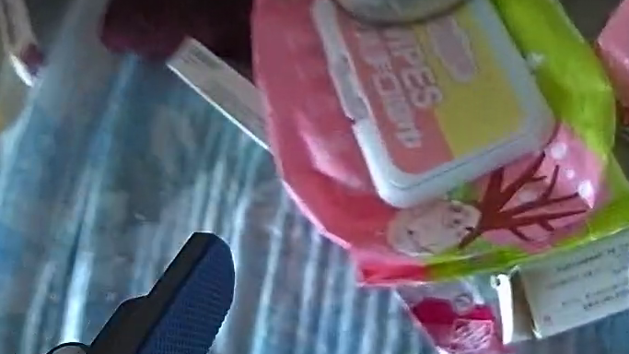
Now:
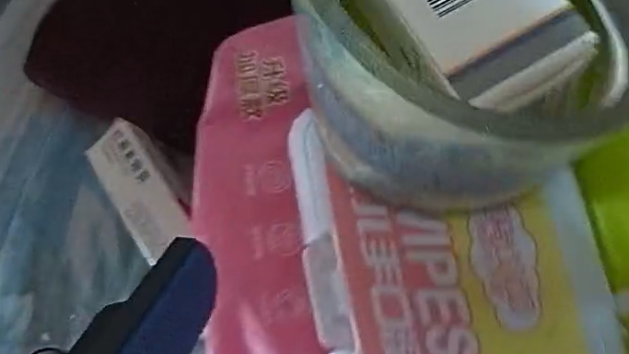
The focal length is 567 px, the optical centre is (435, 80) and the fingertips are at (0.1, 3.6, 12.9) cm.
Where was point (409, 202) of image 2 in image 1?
[388, 18]
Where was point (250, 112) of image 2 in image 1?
[284, 1]
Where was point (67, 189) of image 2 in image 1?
[146, 110]
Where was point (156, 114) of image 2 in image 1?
[210, 38]
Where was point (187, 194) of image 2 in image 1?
[247, 67]
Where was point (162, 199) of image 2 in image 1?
[230, 76]
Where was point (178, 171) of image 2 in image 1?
[235, 66]
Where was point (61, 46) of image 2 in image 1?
[126, 16]
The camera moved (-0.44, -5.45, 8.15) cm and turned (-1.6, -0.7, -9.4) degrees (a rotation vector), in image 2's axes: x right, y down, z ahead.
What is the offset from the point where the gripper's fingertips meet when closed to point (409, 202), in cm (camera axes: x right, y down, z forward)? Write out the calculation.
In image 1: (388, 18)
Lens distortion: small
With the camera's turn undone = (388, 18) rotated by (1.6, 0.7, 9.4) degrees = (407, -4)
Disparity in y = -4 - 202 = -206 px
Pixels from centre = -4 - 80 = -84 px
Depth = (focal length × move down - pixels from centre × move ahead) / disparity = (567 × (-5.45) - (-84) × 8.15) / (-206) = (-3090.15 - (-684.6)) / (-206) = -2405.55 / (-206) = 11.7 cm
Right of the camera = (x - centre x) × depth / focal length = (409 - 435) × 11.7 / 567 = -0.5 cm
Down from the camera = (y - centre y) × depth / focal length = (202 - 80) × 11.7 / 567 = 2.5 cm
Offset = (right, down, depth) - fingertips = (-0.5, 2.5, 11.7) - (0.1, 3.6, 12.9) = (-0.6, -1.1, -1.2) cm
Would closing now pinch that exact spot? maybe
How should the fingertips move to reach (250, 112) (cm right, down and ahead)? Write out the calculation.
In image 1: (284, 1)
Lens distortion: small
With the camera's turn undone = (284, 1) rotated by (1.6, 0.7, 9.4) degrees = (307, -38)
Disparity in y = -38 - 112 = -150 px
Pixels from centre = -38 - 80 = -118 px
Depth = (focal length × move down - pixels from centre × move ahead) / disparity = (567 × (-5.45) - (-118) × 8.15) / (-150) = (-3090.15 - (-961.7)) / (-150) = -2128.45 / (-150) = 14.2 cm
Right of the camera ≈ -4.8 cm
Down from the camera ≈ 0.8 cm
Offset = (right, down, depth) - fingertips = (-4.8, 0.8, 14.2) - (0.1, 3.6, 12.9) = (-4.9, -2.8, 1.3) cm
Would closing now pinch that exact spot? no
